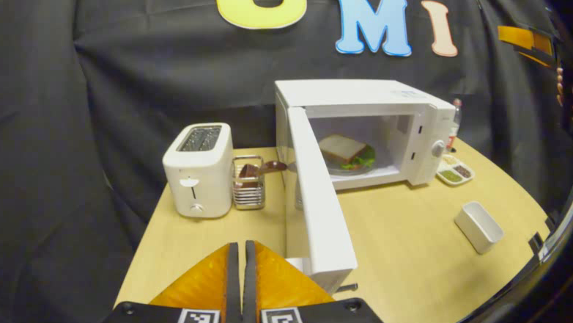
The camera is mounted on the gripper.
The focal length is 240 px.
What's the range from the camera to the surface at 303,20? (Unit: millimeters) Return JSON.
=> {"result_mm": 645}
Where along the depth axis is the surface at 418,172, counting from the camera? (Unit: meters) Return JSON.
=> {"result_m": 0.588}
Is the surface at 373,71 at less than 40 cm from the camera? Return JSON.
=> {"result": false}
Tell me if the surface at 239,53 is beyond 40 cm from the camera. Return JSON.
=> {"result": true}
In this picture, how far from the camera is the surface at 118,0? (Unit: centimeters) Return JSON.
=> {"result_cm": 43.9}
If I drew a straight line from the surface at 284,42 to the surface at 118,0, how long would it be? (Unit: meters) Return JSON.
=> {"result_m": 0.605}
